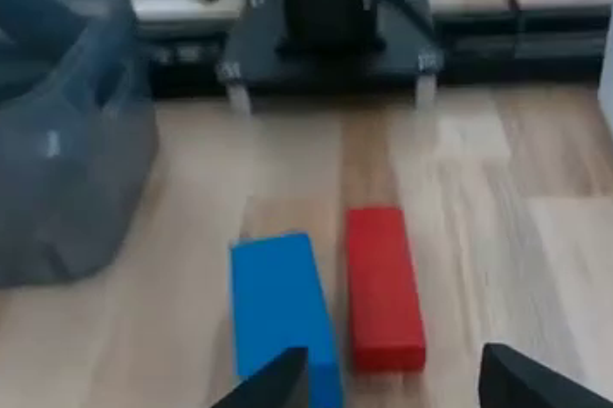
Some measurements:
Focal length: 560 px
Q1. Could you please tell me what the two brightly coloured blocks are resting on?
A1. They are resting on a surface with a light wood-plank pattern.

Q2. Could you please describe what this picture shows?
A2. A slightly blurry view shows a blue block and a red block side by side on a wood-patterned surface, with a translucent bluish-grey container to the left, dark equipment behind and dark gripper tips at the bottom.

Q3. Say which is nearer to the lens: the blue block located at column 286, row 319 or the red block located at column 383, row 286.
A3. the blue block

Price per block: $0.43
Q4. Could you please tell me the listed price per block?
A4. $0.43

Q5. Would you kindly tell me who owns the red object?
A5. The photo can't show that.

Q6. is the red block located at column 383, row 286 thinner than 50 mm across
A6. yes

